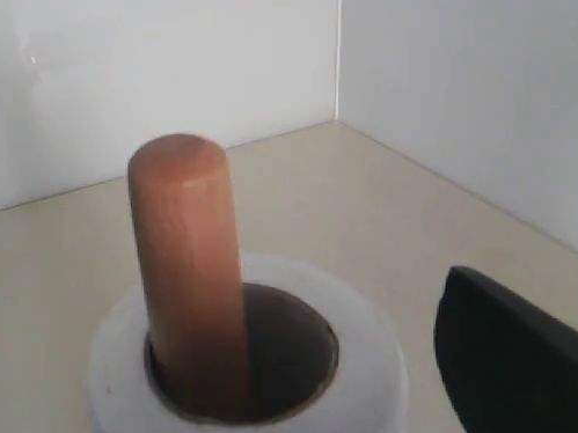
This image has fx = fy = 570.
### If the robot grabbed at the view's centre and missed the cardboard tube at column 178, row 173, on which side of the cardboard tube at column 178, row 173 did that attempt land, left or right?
right

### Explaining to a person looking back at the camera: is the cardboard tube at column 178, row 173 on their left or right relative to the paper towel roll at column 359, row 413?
right

